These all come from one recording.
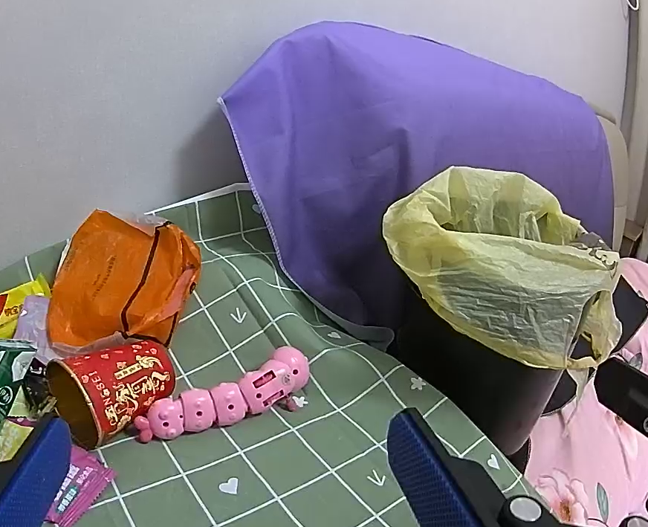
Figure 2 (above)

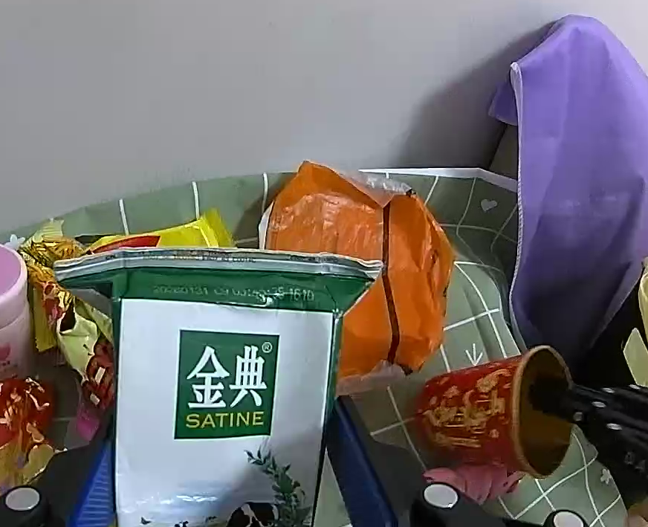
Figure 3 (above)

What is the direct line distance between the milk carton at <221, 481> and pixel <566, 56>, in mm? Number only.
400
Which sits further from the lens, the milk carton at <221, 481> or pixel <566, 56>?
pixel <566, 56>
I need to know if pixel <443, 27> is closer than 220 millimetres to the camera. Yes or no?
No
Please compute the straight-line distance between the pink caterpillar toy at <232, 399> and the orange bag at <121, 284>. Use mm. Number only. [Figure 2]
152
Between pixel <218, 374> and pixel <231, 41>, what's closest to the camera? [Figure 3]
pixel <218, 374>
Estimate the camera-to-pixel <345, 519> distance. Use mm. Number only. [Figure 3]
220
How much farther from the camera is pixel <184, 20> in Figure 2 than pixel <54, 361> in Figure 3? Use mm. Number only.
202
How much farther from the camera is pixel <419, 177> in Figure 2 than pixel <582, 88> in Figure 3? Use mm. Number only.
166
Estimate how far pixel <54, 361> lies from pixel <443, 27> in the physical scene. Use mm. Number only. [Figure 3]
350
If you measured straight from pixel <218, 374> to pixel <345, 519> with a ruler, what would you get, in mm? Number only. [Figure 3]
169
